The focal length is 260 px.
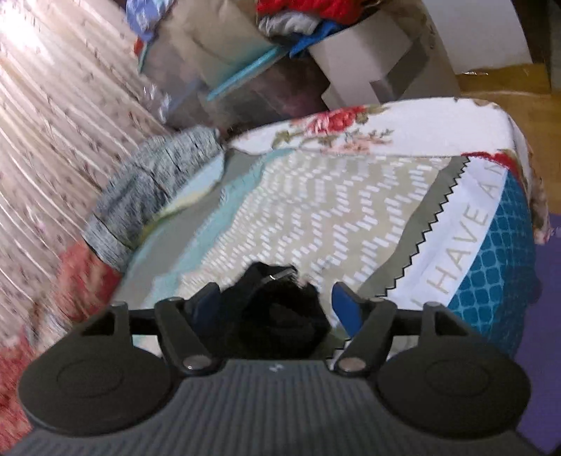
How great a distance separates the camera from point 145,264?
49.0cm

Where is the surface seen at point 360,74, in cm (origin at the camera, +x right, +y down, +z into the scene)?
(14.2, -25.5, 37.7)

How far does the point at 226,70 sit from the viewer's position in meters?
0.57

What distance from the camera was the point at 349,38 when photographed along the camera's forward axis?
33.0 centimetres

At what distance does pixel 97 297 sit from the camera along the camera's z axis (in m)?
0.60

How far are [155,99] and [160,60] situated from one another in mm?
486

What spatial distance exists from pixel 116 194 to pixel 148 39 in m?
0.50

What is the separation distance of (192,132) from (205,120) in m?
0.22

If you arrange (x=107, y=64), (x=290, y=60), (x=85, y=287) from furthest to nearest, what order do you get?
1. (x=107, y=64)
2. (x=85, y=287)
3. (x=290, y=60)

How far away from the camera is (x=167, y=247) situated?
1.489 ft

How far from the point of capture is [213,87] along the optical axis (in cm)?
66.1

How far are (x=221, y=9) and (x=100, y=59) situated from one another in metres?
1.13

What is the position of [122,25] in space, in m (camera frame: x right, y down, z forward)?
(-0.888, -1.149, 0.978)

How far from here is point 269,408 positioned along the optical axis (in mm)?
42

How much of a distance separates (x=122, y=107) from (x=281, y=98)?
3.483ft

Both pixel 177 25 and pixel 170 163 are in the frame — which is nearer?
pixel 177 25

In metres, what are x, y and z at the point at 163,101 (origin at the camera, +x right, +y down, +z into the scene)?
(-0.595, -0.651, 1.187)

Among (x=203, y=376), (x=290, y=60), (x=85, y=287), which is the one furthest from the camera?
(x=85, y=287)

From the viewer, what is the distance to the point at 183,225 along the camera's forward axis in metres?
0.47

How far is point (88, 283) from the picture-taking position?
593mm

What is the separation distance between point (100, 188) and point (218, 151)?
0.92m

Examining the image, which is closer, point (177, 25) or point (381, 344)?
point (381, 344)

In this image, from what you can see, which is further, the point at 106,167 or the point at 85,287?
the point at 106,167
